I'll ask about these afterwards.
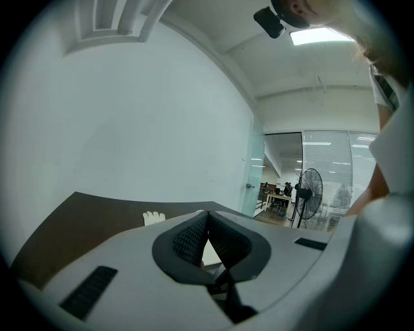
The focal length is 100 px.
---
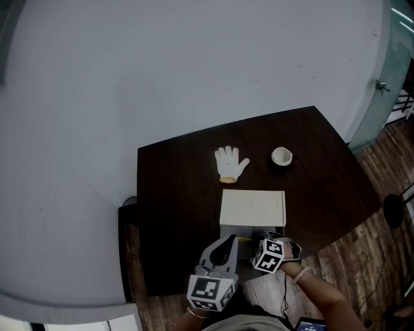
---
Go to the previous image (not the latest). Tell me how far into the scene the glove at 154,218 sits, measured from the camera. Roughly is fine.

45 centimeters

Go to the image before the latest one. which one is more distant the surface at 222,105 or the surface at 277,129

the surface at 277,129

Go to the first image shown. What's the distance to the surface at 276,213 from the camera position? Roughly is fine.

413 centimeters

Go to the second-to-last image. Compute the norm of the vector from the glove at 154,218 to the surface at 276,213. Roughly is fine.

577 centimeters

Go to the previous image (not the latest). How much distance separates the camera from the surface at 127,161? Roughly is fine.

55 centimeters

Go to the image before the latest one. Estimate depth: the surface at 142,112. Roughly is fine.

59 centimeters

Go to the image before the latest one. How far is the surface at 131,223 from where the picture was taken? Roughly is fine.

34 centimeters

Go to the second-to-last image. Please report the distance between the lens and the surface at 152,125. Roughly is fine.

65 centimeters

